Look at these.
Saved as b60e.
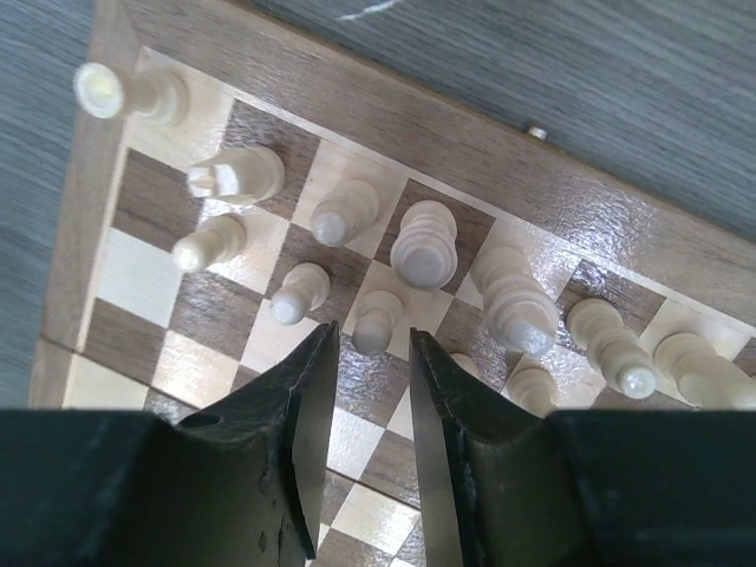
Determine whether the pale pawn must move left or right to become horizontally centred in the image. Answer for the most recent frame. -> left
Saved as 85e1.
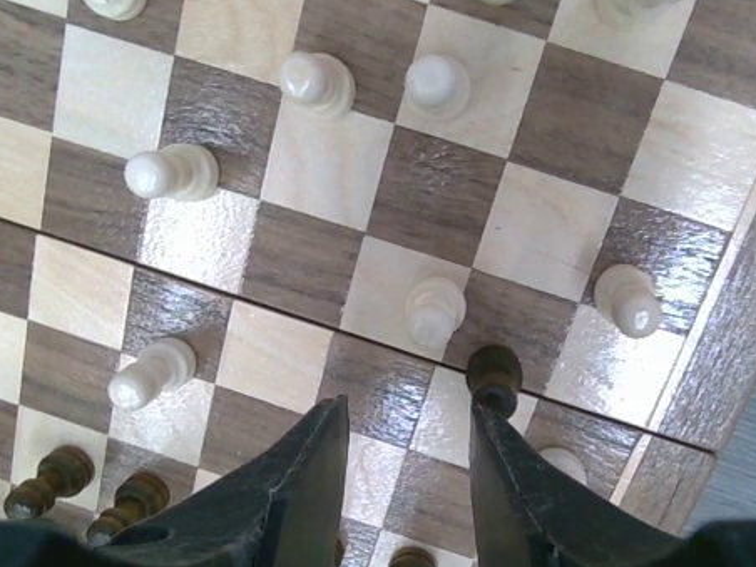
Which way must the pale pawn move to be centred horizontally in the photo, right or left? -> right
